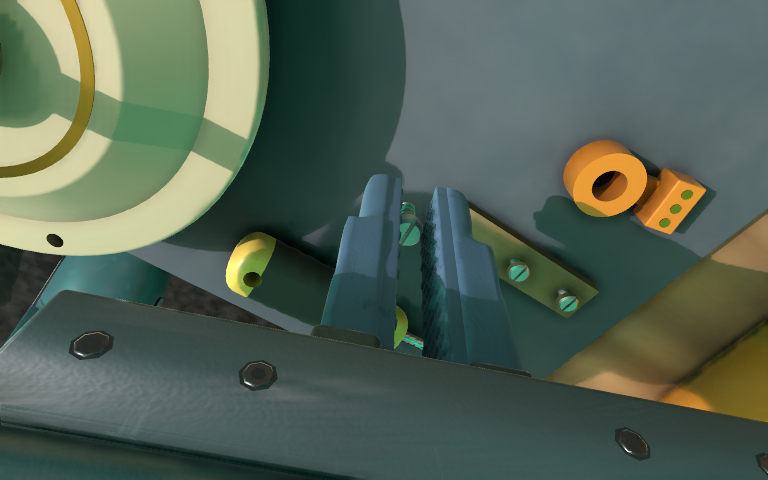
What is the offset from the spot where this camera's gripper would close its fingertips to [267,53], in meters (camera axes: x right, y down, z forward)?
(-0.051, -0.056, 0.014)

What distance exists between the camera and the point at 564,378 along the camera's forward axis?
12.53 inches

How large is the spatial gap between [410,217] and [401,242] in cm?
1.0

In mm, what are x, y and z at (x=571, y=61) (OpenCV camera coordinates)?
(80, -76, 198)

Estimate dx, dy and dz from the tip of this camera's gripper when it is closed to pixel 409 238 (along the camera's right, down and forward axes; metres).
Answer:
(-0.001, 0.010, 0.001)

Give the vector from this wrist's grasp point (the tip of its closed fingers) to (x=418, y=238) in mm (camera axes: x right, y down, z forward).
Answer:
(2, 10, 1)

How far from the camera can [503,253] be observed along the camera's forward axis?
243 mm

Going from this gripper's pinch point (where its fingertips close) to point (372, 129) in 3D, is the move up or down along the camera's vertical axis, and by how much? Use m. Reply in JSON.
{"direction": "up", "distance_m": 0.041}

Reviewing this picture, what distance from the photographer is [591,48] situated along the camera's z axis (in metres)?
0.195

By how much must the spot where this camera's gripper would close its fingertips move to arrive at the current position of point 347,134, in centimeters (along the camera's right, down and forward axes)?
(-2.7, -4.0, 6.7)

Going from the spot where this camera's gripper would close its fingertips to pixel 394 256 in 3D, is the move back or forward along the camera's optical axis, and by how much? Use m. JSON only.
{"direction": "back", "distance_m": 0.042}

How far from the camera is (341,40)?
19.7cm

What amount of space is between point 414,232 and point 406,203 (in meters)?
0.017

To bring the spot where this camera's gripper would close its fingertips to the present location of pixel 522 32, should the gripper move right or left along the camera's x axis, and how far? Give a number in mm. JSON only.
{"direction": "right", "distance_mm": 48}

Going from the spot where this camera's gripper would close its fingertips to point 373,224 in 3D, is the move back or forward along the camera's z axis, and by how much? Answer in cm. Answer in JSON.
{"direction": "back", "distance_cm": 3.4}

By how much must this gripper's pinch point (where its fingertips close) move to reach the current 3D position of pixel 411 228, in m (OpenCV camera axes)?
(0.000, 0.007, 0.001)

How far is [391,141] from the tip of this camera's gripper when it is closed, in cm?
7.8

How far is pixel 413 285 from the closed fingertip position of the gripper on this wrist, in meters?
0.121

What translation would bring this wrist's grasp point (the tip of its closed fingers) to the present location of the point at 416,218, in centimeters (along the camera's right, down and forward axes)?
(0.1, 0.3, 0.0)
